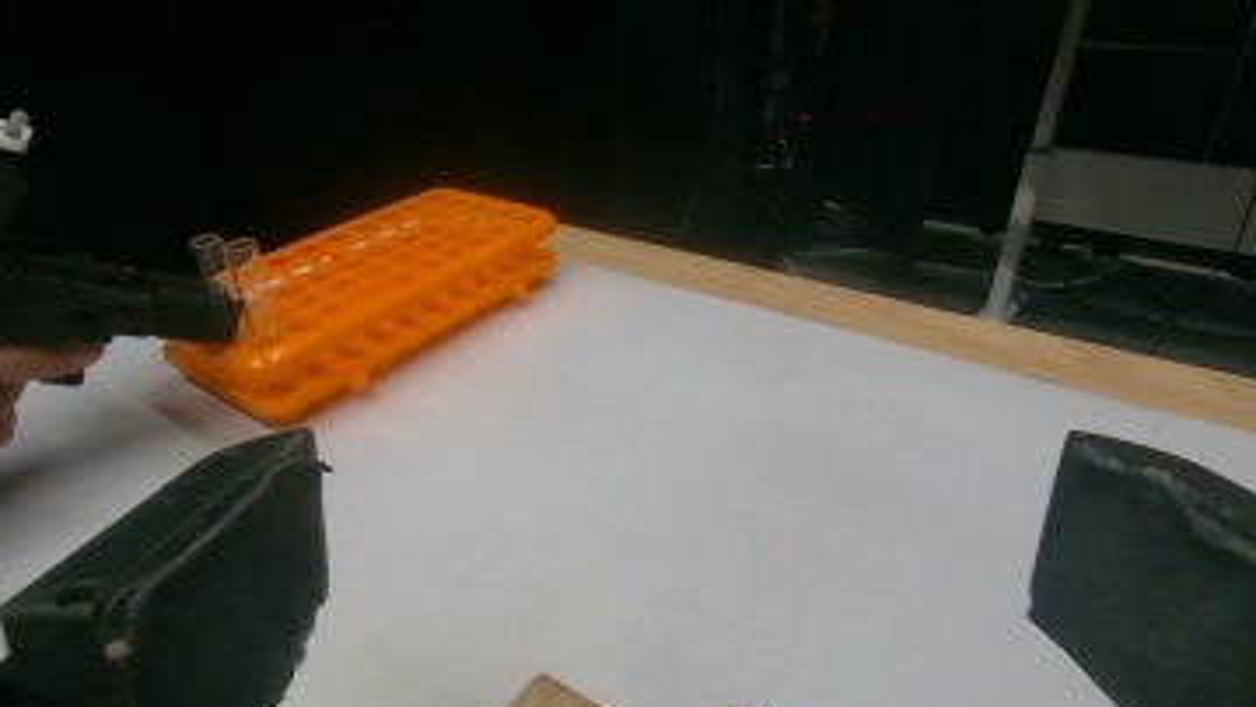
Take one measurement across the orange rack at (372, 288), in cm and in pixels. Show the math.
Actual span ≈ 24.6 cm
Edge pixels: (191, 380), (542, 214)
Apparent span = √((542 - 191)² + (380 - 214)²) = 388 px
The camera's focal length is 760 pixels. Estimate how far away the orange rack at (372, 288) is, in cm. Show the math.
Distance from the camera = focal length × actual span / apparent span = 760 × 24.6 / 388 = 48.2 cm
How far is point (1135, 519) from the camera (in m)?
0.075
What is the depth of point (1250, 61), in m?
1.425
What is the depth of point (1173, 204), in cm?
142.2
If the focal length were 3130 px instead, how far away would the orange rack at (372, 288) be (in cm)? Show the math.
Distance from the camera = focal length × actual span / apparent span = 3130 × 24.6 / 388 = 198.4 cm
